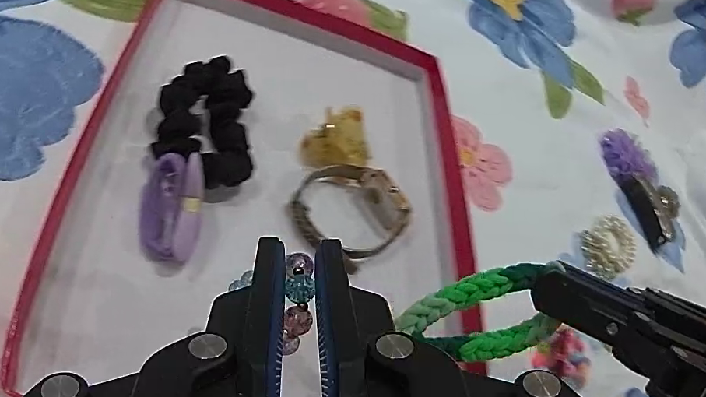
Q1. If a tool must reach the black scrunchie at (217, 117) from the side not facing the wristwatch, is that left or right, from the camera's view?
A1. left

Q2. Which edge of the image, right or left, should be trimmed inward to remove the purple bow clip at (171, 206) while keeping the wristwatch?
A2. left

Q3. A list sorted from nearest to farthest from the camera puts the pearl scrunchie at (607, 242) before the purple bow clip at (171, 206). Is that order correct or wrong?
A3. wrong

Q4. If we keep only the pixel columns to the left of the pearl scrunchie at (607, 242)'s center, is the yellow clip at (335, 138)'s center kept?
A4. yes

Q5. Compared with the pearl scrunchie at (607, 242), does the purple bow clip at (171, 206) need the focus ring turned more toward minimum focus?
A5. yes

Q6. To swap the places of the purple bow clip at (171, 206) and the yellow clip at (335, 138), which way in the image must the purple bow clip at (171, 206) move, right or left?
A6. right

